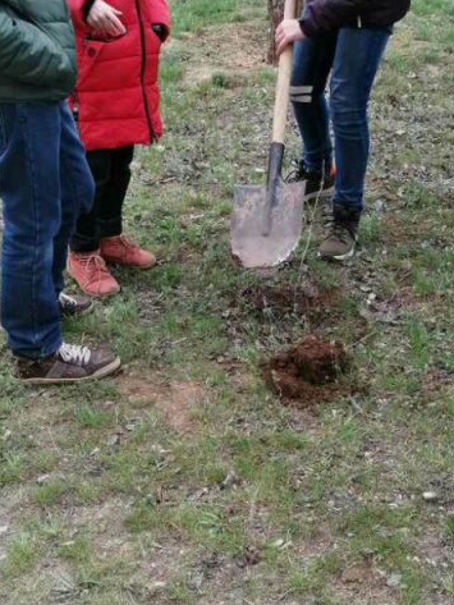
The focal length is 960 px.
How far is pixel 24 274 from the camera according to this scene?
3218 millimetres

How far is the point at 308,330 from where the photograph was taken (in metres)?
3.70

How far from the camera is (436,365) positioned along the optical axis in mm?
3460

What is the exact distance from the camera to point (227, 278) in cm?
410

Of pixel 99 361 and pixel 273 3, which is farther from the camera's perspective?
pixel 273 3

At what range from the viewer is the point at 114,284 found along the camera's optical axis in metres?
3.99

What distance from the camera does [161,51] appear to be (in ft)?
24.3

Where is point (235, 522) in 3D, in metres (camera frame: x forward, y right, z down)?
(2.80, 0.03, 0.62)

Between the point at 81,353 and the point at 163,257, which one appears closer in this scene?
the point at 81,353

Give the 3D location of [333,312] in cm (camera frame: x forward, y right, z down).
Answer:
(380, 42, 4)

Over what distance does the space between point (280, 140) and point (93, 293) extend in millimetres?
991

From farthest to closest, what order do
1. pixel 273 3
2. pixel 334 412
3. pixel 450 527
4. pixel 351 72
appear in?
pixel 273 3 → pixel 351 72 → pixel 334 412 → pixel 450 527

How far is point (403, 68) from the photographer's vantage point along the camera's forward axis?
677 cm

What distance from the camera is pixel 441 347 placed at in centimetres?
355

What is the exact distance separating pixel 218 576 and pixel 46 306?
116 centimetres

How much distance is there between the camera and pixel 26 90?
291 cm

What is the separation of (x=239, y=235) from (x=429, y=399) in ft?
3.17

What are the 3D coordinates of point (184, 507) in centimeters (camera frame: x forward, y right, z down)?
(287, -12, 59)

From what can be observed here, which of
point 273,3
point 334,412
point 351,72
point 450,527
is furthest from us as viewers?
point 273,3

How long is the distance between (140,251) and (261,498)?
162cm

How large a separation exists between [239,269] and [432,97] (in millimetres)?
2720

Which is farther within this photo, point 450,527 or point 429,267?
point 429,267

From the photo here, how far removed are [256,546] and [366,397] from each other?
2.59 ft
